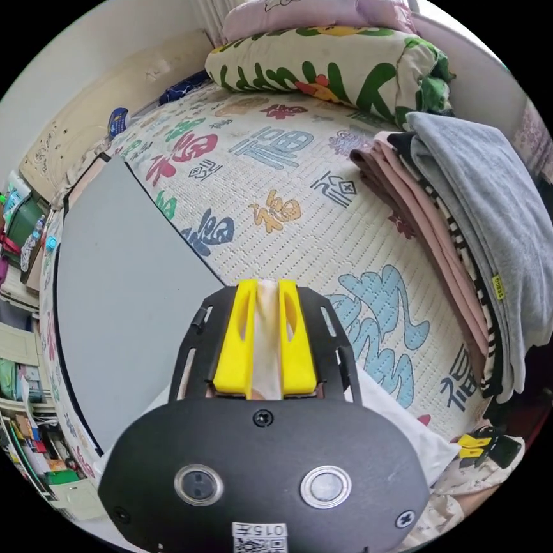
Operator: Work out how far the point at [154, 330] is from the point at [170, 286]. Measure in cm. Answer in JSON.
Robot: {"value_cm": 12.3}
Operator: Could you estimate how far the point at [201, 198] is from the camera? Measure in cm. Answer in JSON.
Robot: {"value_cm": 52.0}
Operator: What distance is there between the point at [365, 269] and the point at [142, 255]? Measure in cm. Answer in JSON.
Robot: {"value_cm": 63.4}
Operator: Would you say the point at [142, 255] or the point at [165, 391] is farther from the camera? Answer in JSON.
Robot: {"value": "point at [142, 255]"}
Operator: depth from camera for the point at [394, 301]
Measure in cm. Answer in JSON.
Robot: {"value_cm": 34.3}
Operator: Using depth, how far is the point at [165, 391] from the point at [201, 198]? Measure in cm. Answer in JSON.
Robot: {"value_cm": 56.8}
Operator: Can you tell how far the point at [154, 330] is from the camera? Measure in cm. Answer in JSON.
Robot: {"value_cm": 38.2}
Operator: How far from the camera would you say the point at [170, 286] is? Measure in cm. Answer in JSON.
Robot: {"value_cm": 41.9}
